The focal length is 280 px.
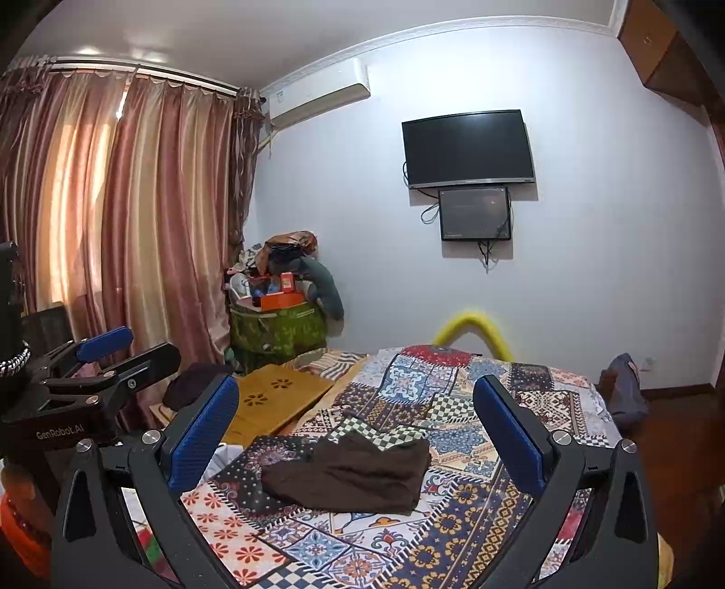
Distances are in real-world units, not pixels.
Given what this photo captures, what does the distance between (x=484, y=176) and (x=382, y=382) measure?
1175mm

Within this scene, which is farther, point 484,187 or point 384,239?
point 384,239

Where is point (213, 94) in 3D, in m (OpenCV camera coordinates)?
(-1.178, -1.726, 1.640)

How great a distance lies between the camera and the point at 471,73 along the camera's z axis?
3.878 ft

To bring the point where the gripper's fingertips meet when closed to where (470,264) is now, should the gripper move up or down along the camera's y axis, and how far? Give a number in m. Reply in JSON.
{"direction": "up", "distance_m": 0.242}

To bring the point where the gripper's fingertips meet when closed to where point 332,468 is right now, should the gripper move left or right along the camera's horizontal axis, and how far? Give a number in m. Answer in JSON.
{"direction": "left", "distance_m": 0.040}

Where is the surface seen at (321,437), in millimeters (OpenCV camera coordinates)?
(-68, 288, 537)

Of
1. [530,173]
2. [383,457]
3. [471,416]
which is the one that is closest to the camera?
[383,457]

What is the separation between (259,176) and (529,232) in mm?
2085

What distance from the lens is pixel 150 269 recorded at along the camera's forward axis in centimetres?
136.5

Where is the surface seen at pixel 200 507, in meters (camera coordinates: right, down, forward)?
(-0.273, 0.368, 0.339)

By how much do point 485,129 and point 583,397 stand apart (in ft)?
4.49

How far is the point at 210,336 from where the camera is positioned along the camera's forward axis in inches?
67.99

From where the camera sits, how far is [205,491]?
382mm

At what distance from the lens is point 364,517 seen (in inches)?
12.51

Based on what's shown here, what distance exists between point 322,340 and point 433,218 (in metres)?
1.14

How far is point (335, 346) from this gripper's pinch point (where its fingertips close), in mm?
1958

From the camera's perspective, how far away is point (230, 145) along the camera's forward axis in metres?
1.86

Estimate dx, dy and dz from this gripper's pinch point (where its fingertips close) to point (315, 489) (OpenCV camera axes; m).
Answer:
(-0.067, 0.281, 0.263)

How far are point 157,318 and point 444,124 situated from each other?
2032 millimetres

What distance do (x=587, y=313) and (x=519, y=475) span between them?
1679 mm

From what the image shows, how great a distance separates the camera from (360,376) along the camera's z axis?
89.4cm

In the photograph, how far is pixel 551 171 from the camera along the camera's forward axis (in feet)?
3.71

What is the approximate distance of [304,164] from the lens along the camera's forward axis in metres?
1.90

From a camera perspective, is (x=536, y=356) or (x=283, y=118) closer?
(x=536, y=356)

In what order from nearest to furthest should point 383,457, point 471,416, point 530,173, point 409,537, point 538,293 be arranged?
point 409,537 < point 383,457 < point 471,416 < point 530,173 < point 538,293

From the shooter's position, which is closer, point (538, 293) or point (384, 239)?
point (538, 293)
